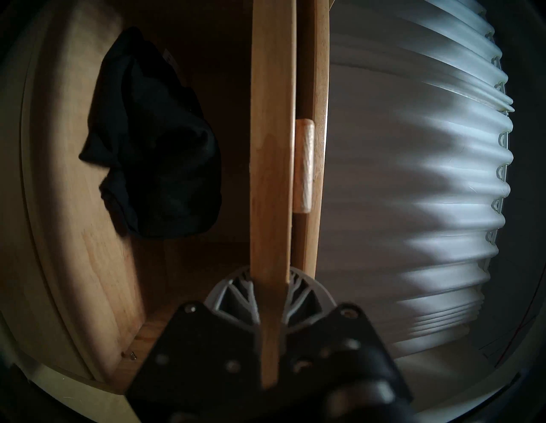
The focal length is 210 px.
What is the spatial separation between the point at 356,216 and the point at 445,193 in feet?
2.134

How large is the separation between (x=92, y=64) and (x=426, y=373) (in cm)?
227.2

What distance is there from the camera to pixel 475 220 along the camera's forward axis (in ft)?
4.086

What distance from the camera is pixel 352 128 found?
3.330ft

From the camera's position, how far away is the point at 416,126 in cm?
104.5

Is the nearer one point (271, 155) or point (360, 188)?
point (271, 155)

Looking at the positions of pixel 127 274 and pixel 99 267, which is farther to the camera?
pixel 127 274

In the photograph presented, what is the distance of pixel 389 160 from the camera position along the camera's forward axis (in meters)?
1.081

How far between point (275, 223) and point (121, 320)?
0.692 ft

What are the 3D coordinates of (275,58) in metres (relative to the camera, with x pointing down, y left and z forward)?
(-0.065, -0.002, 0.084)

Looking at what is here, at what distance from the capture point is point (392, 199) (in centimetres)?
114.1

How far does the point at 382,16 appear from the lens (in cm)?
85.0

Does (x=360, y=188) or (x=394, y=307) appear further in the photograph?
(x=394, y=307)

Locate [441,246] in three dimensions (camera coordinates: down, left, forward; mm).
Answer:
(248, -1155, 1252)

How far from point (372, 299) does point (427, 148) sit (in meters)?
0.976

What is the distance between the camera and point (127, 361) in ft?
0.576

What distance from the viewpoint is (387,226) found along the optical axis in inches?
46.03
